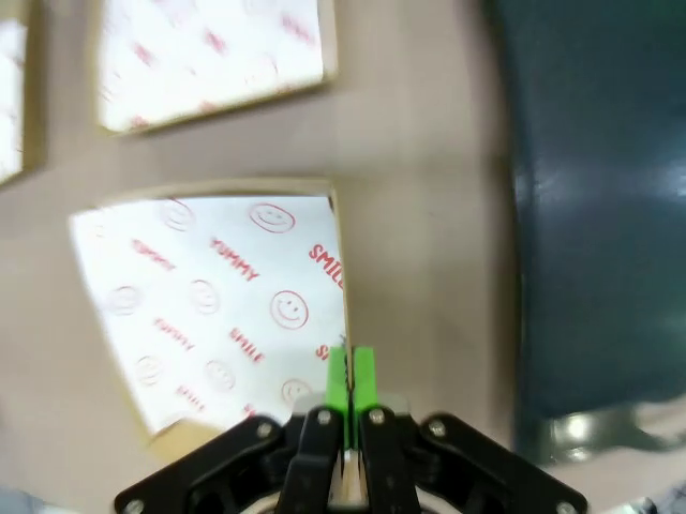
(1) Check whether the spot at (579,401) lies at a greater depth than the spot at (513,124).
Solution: Yes.
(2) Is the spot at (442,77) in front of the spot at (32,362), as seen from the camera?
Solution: Yes.
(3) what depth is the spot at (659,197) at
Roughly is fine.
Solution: The z-distance from the camera to the spot at (659,197) is 17 centimeters.
